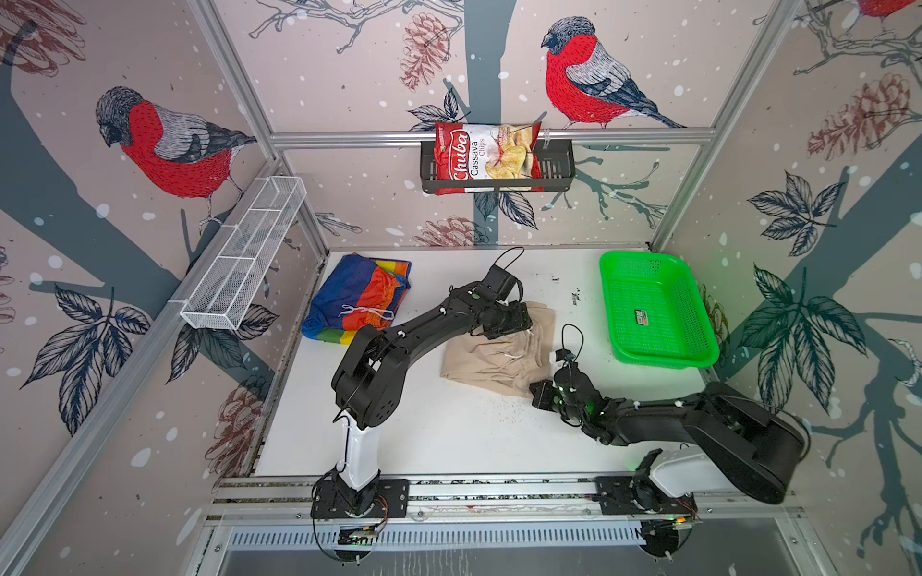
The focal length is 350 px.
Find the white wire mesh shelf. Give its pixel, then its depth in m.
(270, 205), 0.922 m
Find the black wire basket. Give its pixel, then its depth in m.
(558, 174), 0.972 m
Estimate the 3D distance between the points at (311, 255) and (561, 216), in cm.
89.5
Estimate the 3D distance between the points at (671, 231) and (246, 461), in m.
1.423
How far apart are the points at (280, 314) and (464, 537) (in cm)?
75.6
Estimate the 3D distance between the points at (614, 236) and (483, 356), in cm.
69.8
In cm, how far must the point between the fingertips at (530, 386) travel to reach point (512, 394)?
5.7
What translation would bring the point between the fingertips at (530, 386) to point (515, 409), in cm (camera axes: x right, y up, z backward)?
-4.4, -4.7, 3.3
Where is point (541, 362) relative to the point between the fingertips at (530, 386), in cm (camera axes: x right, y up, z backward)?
2.6, 6.7, 1.5
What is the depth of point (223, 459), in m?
0.778
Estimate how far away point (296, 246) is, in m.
1.138
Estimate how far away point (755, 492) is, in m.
0.441
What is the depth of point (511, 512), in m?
0.730
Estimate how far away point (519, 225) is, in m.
1.244
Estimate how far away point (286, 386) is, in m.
0.917
